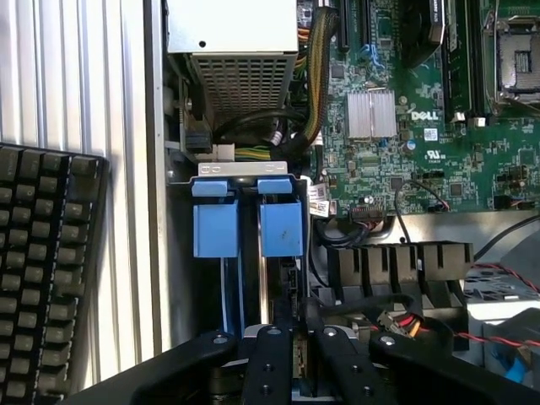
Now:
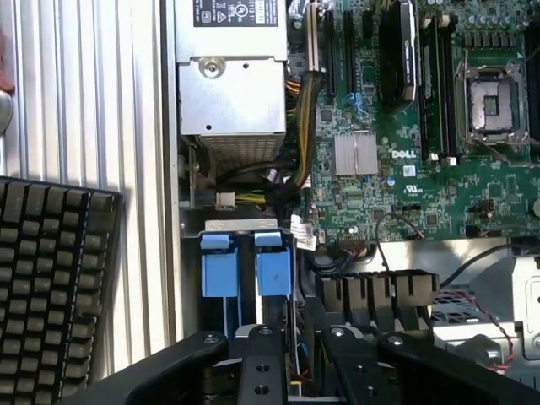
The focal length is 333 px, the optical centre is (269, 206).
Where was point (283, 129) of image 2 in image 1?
[295, 49]
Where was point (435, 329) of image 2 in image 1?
[470, 307]
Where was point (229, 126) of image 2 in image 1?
[227, 45]
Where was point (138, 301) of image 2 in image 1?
[126, 281]
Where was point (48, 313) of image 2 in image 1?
[22, 292]
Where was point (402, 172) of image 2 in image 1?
[422, 136]
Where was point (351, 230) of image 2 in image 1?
[366, 200]
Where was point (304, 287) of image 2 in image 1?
[314, 264]
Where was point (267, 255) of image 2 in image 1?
[274, 206]
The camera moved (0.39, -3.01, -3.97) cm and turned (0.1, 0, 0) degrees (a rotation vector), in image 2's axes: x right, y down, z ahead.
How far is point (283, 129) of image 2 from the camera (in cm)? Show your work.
Same point in image 1: (295, 49)
Lens distortion: small
Without the rotation = (295, 49) rotated by (-0.1, 0, 0) degrees = (295, 50)
Shift in y = 50 − 129 = -79 px
Pixels from centre = 50 − 206 = -156 px
Depth = (focal length × move down − pixels from centre × move ahead) / shift = (333 × (-3.01) − (-156) × (-3.97)) / (-79) = (-1002.33 − 619.32) / (-79) = -1621.65 / (-79) = 20.5 cm
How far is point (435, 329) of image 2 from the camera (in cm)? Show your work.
Same point in image 1: (470, 307)
Lens distortion: small
Without the rotation = (470, 307) rotated by (-0.1, 0, 0) degrees = (470, 308)
Shift in x = 470 − 435 = 35 px
Pixels from centre = 470 − 269 = 201 px
Depth = (focal length × move right − pixels from centre × move ahead) / shift = (333 × 0.39 − 201 × (-3.97)) / 35 = (129.87 − (-797.97)) / 35 = 927.84 / 35 = 26.5 cm
